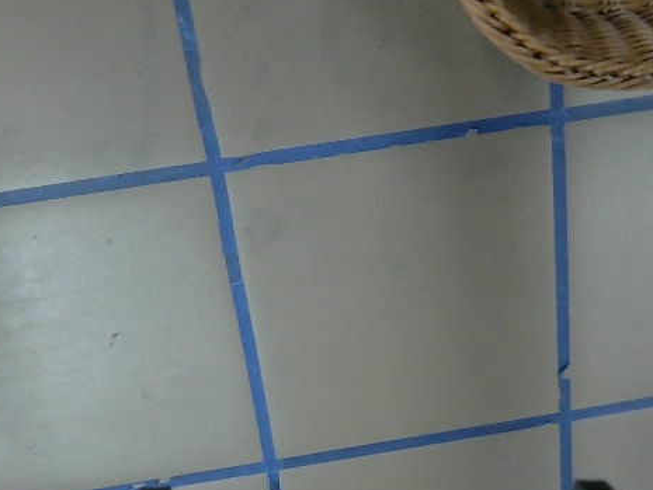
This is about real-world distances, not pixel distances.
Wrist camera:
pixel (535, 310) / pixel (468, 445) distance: 12 centimeters
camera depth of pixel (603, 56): 38 centimeters
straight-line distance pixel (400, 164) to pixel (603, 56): 14 centimeters
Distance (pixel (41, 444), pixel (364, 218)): 30 centimeters
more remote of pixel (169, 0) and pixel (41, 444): pixel (41, 444)
